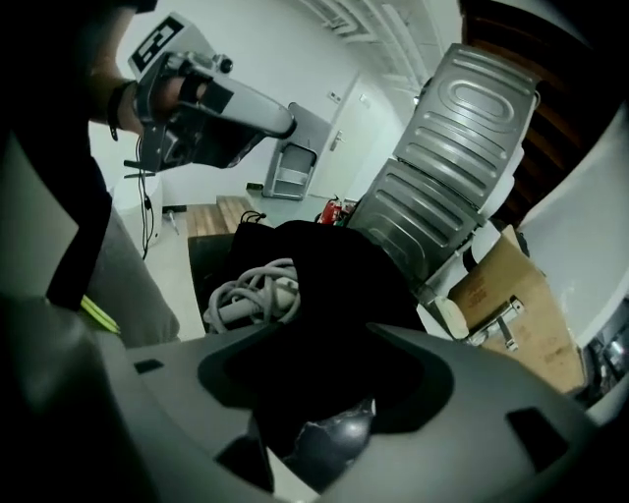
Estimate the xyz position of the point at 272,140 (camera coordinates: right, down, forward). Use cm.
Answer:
(-54.5, -125.0, 143.7)

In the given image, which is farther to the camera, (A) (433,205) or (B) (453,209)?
(A) (433,205)

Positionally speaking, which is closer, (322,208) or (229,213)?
(229,213)

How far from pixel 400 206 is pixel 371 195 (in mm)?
169

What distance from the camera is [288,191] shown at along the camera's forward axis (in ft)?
6.141

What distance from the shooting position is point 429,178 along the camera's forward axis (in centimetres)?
51.9

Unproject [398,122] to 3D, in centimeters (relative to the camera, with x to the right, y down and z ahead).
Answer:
(165.1, -267.9, 231.7)

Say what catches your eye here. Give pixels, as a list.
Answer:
- bag (329, 271)
- cord (255, 297)

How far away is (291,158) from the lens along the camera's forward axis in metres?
1.559

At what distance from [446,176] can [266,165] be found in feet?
5.915

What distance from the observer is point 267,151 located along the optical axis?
1.498 metres

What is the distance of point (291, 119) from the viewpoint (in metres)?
0.100

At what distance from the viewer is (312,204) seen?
2178 millimetres

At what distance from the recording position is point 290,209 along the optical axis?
180.6 cm

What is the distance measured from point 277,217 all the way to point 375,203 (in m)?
1.156

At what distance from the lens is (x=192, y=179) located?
118.9 cm

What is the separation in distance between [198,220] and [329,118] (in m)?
2.060

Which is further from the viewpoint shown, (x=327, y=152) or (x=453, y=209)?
(x=327, y=152)
